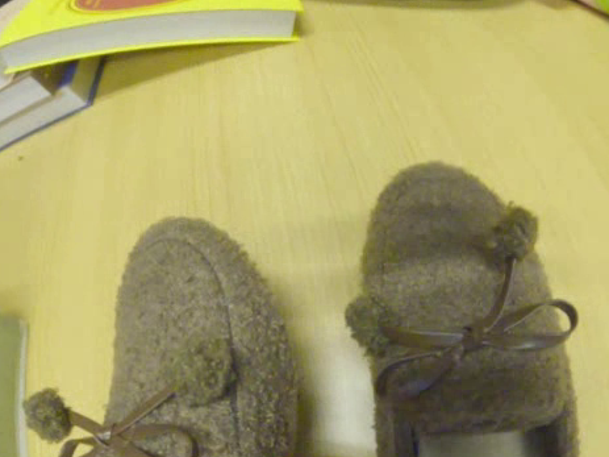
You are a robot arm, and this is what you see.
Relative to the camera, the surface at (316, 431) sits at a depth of 195 mm.
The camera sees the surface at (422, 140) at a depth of 280 mm.
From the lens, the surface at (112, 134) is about 360 mm away.
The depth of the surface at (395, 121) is 294 mm.
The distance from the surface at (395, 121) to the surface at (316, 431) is 234 mm.
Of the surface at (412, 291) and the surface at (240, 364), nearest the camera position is the surface at (240, 364).
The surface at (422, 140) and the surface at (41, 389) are 327 mm apart.
